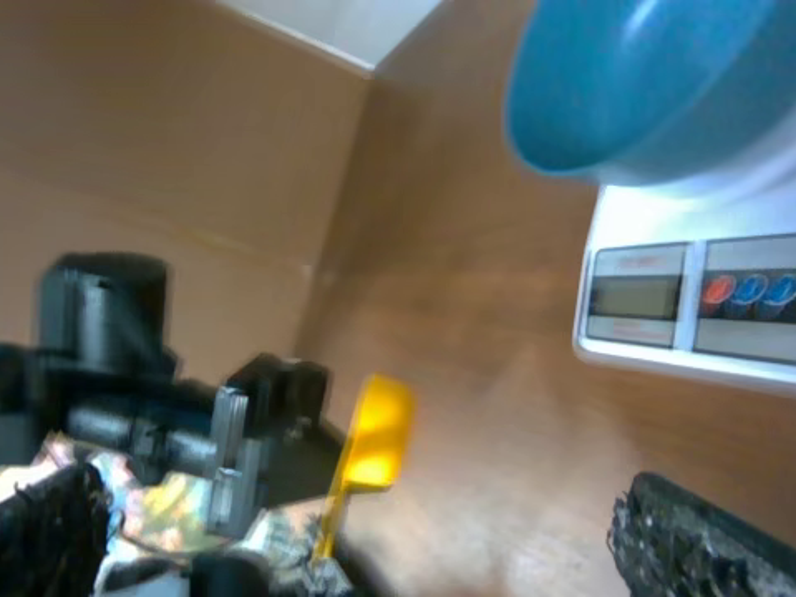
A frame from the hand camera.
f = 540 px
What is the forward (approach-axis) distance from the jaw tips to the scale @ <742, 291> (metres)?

0.157m

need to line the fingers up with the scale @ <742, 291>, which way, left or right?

right

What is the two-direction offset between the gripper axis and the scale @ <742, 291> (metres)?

right 0.172m, then down 0.029m

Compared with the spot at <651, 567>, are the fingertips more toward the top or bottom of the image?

top

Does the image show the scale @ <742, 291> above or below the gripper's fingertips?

above

